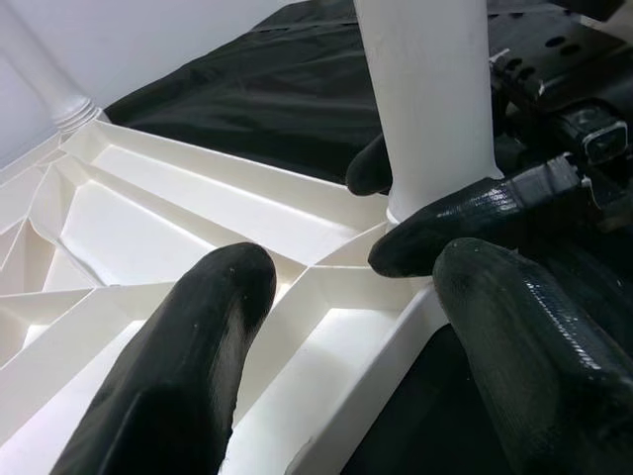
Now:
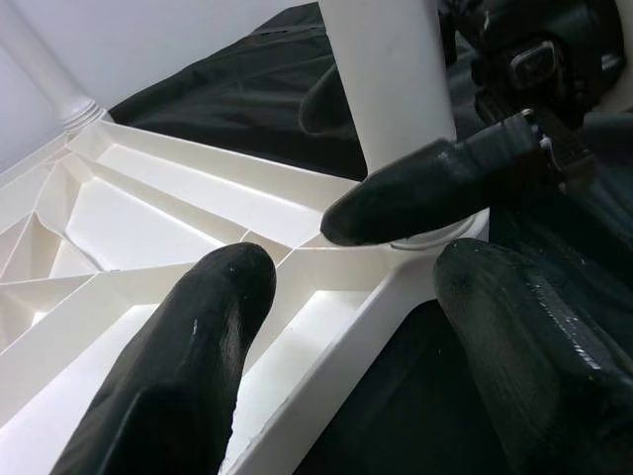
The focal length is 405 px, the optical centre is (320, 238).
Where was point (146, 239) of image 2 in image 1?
[147, 249]
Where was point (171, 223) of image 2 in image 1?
[173, 231]
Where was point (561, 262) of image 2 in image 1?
[594, 282]
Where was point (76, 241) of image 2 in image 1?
[73, 250]
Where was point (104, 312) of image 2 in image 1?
[104, 328]
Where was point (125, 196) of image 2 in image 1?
[123, 201]
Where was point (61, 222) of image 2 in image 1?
[56, 228]
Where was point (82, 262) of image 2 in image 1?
[80, 275]
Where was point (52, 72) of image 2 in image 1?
[46, 70]
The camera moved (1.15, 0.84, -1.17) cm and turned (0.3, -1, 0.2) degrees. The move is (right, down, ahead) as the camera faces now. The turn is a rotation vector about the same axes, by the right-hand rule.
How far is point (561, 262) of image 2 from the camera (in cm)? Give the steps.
Same point in image 1: (594, 282)
Lens distortion: small
Corrected for the turn = (594, 282) rotated by (-0.3, 1, -0.2) degrees = (605, 284)
Disparity in x = 605 - 561 = 44 px
Pixels from centre = 605 - 320 = 285 px
Depth = (focal length * move right - pixels from centre * move ahead) / disparity = (405 * 1.15 - 285 * (-1.17)) / 44 = (465.75 - (-333.45)) / 44 = 799.2 / 44 = 18.2 cm
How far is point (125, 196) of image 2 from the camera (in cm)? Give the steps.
Same point in image 1: (123, 201)
Lens distortion: small
Corrected for the turn = (123, 201) rotated by (-0.3, 1, -0.2) degrees = (132, 204)
Disparity in y = 204 - 196 = 8 px, too small to triangulate
Depth by eye ≈ 34.8 cm
